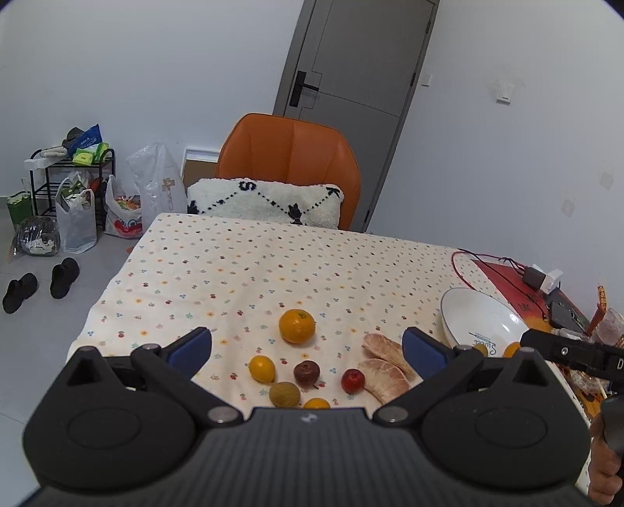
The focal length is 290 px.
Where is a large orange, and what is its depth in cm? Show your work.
Pixel: (297, 326)
Opposite edges: (279, 326), (315, 326)
Apparent size = 315 − 279 = 36 px
Real size ≈ 3.9 cm
Distance from the camera = focal length × real size / apparent size = 290 × 3.9 / 36 = 31.4 cm
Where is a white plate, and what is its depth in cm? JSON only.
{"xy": [473, 317], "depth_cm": 42.3}
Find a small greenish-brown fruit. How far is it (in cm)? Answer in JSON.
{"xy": [284, 395], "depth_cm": 23.3}
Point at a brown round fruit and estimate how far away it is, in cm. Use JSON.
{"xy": [306, 372], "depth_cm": 26.0}
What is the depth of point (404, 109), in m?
1.756
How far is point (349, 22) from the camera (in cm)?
134.8
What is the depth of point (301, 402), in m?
0.250
